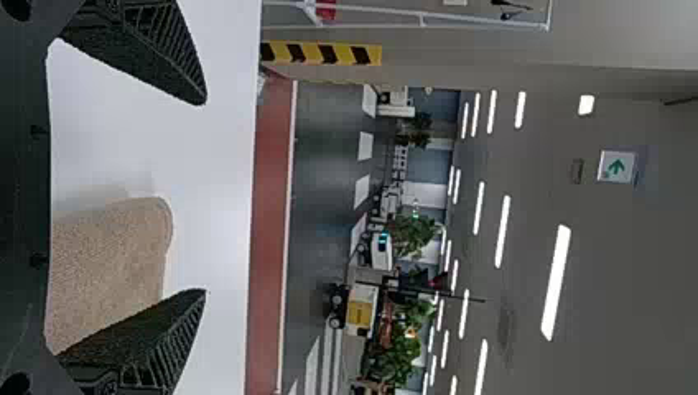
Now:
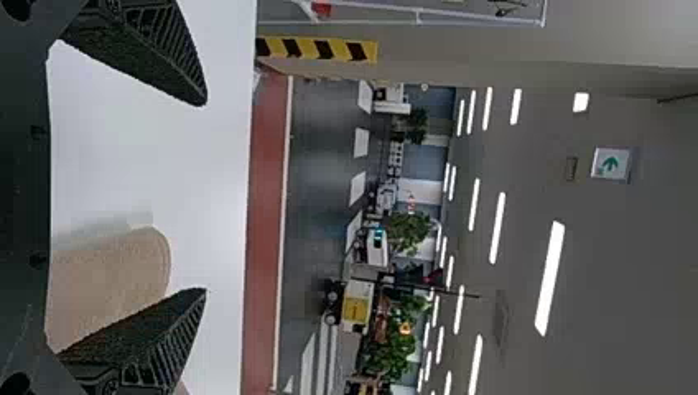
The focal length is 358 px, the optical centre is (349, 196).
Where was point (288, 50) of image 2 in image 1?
[293, 54]
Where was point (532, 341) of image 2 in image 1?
[538, 346]
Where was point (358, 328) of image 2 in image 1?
[362, 332]
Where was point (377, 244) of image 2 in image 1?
[382, 248]
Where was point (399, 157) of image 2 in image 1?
[403, 160]
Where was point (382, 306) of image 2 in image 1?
[387, 311]
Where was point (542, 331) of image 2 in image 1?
[548, 336]
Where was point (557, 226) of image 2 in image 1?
[563, 229]
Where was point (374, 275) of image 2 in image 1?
[378, 279]
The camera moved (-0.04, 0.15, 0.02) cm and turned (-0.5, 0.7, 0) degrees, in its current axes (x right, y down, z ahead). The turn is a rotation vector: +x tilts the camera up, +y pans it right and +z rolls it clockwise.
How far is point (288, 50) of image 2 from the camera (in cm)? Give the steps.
Same point in image 1: (293, 54)
Lens distortion: small
With the camera's turn undone = (293, 54) rotated by (0.5, -0.7, 0) degrees = (288, 50)
Parallax in x = 288 - 288 = 0 px, too small to triangulate
Estimated depth ~ 205.0 cm
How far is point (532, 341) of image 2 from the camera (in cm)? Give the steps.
Same point in image 1: (538, 346)
Lens distortion: small
With the camera's turn undone = (538, 346) rotated by (0.5, -0.7, 0) degrees = (532, 341)
Parallax in x = 532 - 532 = 0 px, too small to triangulate
Estimated depth ~ 414.1 cm
